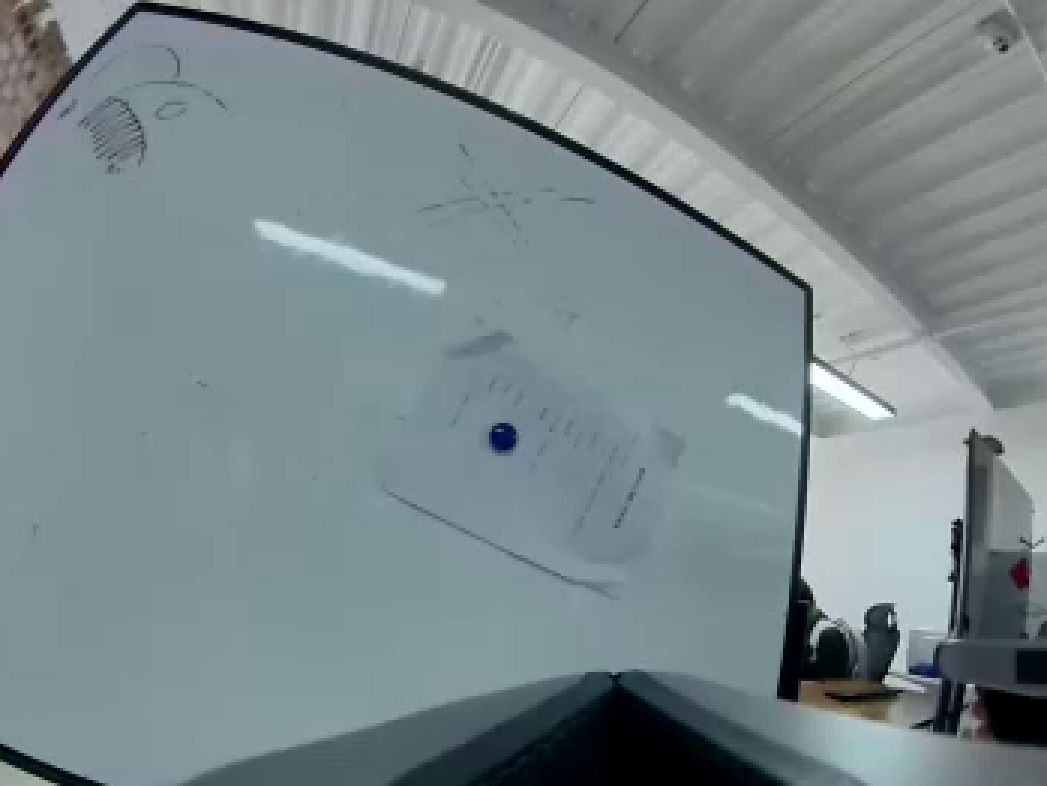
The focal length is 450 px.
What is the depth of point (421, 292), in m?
0.456
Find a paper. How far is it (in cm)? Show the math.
Pixel: (514, 457)
Endpoints: (421, 399), (653, 526)
Size in the image = sqrt((653 - 421)^2 + (526 - 399)^2) = 264 px
Physical size: about 30.9 cm
Depth = focal length * physical size / size in the image = 450 * 30.9 / 264 = 52.7 cm
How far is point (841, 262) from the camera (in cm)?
179.3
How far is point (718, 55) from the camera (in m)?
1.186
